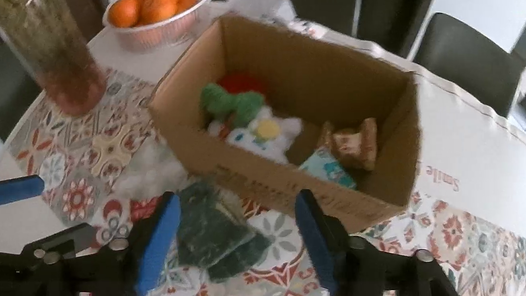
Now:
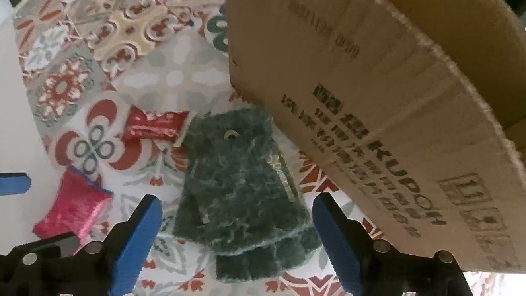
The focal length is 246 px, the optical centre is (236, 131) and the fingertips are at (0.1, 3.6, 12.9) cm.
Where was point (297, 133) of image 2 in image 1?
[234, 185]
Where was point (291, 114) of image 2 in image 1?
[228, 176]
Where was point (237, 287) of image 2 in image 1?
[227, 286]
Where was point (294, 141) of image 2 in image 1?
[233, 190]
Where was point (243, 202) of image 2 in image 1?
[210, 233]
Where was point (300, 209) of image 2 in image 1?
[242, 227]
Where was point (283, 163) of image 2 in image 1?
[225, 206]
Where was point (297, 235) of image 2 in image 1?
[248, 242]
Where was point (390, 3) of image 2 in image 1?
[258, 92]
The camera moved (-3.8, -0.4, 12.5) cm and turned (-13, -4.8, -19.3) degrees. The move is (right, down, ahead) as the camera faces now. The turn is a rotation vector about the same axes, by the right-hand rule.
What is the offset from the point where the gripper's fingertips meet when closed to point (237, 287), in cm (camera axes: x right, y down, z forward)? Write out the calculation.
Match in image 1: (227, 286)
Lens distortion: too large to triangulate
Depth by eye ≈ 15.9 cm
Right of the camera ≈ 0.1 cm
Down from the camera ≈ 11.8 cm
Offset = (right, down, depth) - fingertips = (0.1, 11.8, 15.9) - (0.1, 3.6, 12.9) = (0.0, 8.2, 3.0) cm
Between the fingers? no
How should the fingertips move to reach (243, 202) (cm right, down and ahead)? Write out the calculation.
Match in image 1: (210, 233)
Lens distortion: too large to triangulate
Depth by eye ≈ 15.2 cm
Right of the camera = (x - centre x) × depth / focal length = (243 - 236) × 15.2 / 246 = 0.4 cm
Down from the camera = (y - centre y) × depth / focal length = (202 - 131) × 15.2 / 246 = 4.4 cm
Offset = (right, down, depth) - fingertips = (0.4, 4.4, 15.2) - (0.1, 3.6, 12.9) = (0.3, 0.8, 2.3) cm
Between the fingers? no
